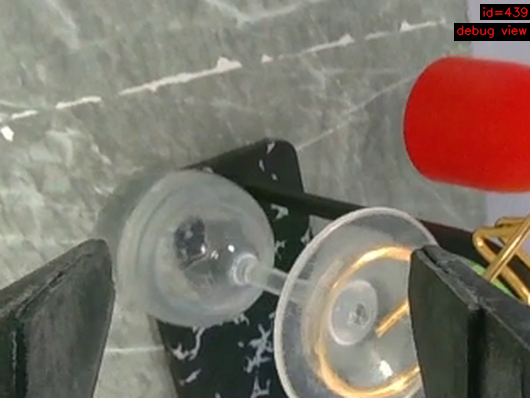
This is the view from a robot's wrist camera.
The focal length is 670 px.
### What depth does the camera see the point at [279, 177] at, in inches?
approx. 20.2 in

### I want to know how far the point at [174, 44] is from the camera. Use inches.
approx. 18.4 in

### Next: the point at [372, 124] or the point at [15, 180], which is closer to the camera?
the point at [15, 180]

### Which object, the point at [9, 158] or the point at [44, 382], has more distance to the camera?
the point at [9, 158]

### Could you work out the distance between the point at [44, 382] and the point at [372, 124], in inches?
approx. 19.8 in

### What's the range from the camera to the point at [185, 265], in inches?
approx. 11.1 in

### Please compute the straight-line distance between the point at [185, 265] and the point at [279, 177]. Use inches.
approx. 9.5 in

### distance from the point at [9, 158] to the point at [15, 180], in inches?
approx. 0.6 in

